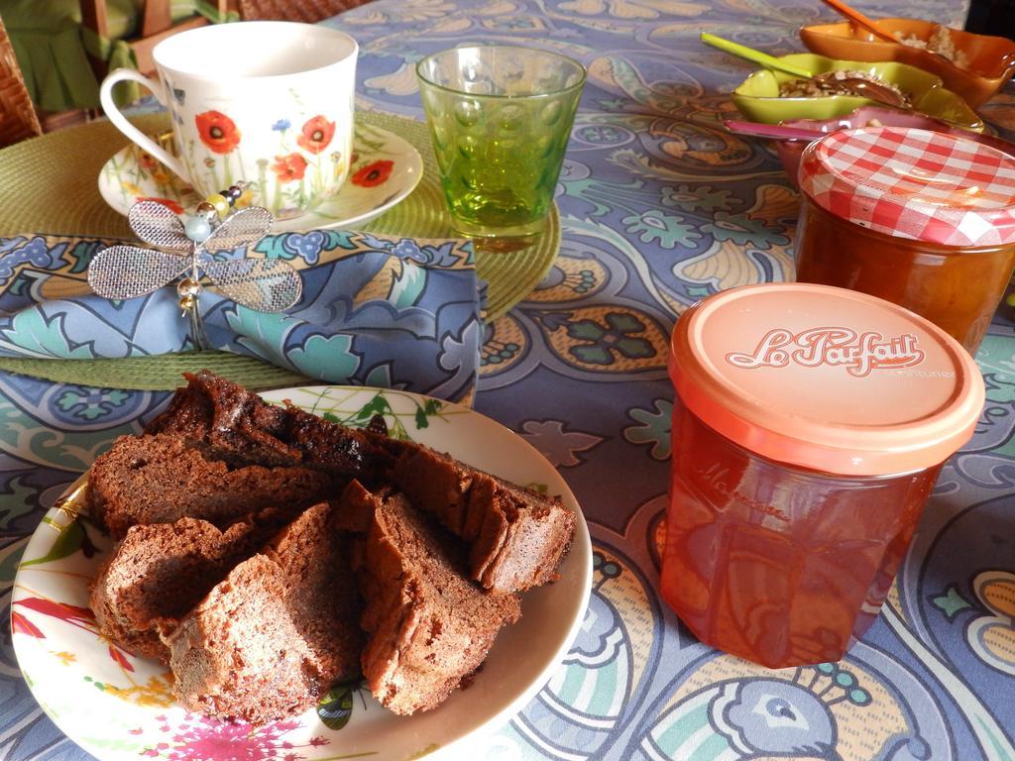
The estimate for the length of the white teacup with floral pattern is 110 mm.
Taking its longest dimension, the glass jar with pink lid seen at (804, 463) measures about 115 mm.
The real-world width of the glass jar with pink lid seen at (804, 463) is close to 80 mm.
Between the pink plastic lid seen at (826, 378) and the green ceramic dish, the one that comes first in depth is the pink plastic lid.
